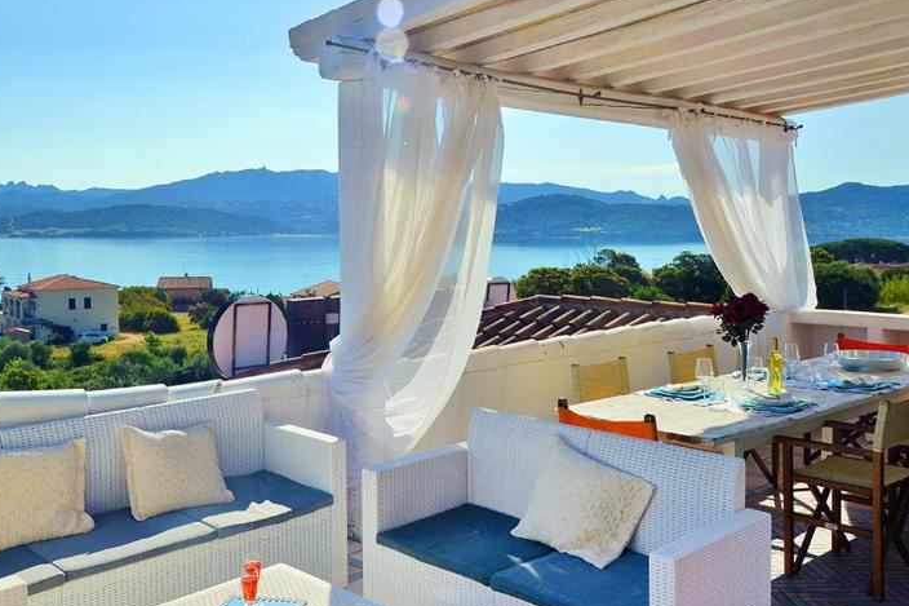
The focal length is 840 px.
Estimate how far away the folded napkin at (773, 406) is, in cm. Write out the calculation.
Edges: (742, 401), (816, 405)
Actual span: about 36.0 cm
Span in pixels = sqrt((816 - 742)^2 + (405 - 401)^2) = 74 px
Distance = focal length * actual span / span in pixels = 840 * 36.0 / 74 = 408.6 cm
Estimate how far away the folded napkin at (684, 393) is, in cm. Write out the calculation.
Edges: (646, 392), (722, 392)
Actual span: about 40.3 cm
Span in pixels = 722 - 646 = 76 px
Distance = focal length * actual span / span in pixels = 840 * 40.3 / 76 = 445.4 cm
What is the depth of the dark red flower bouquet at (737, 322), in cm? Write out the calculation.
Edges: (711, 311), (769, 311)
Actual span: about 31.3 cm
Span in pixels = 769 - 711 = 58 px
Distance = focal length * actual span / span in pixels = 840 * 31.3 / 58 = 453.3 cm
